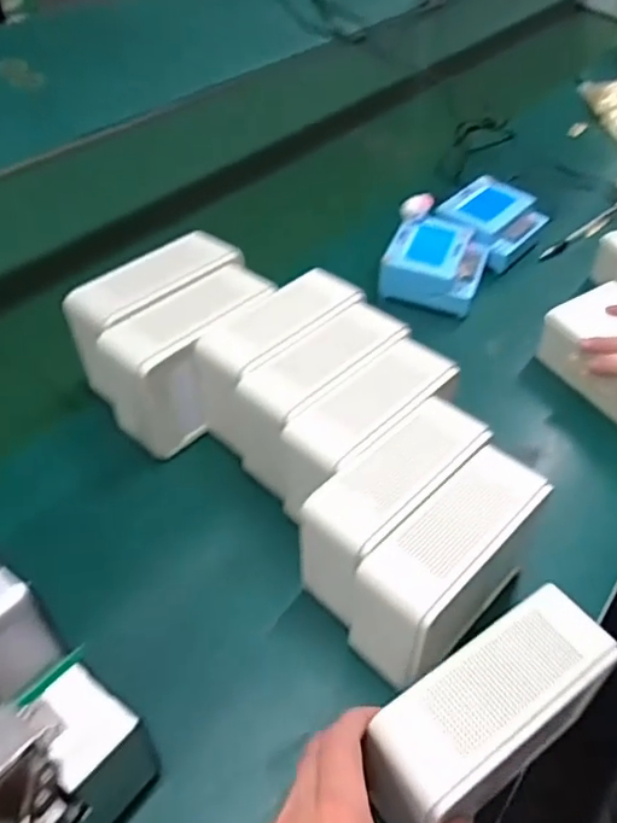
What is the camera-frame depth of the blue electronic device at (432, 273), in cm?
73.5
